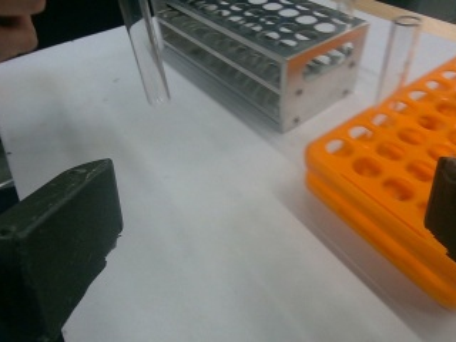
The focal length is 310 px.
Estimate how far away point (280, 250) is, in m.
0.208
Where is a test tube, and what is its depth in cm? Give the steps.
Position in the image: (405, 30)
Endpoints: (385, 57), (410, 63)
Apparent size = √((410 − 385)² + (63 − 57)²) = 26 px
Physical size ≈ 1.5 cm
Distance = focal length × physical size / apparent size = 310 × 1.5 / 26 = 17.9 cm
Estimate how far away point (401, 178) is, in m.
0.182
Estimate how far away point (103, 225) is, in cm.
7.6
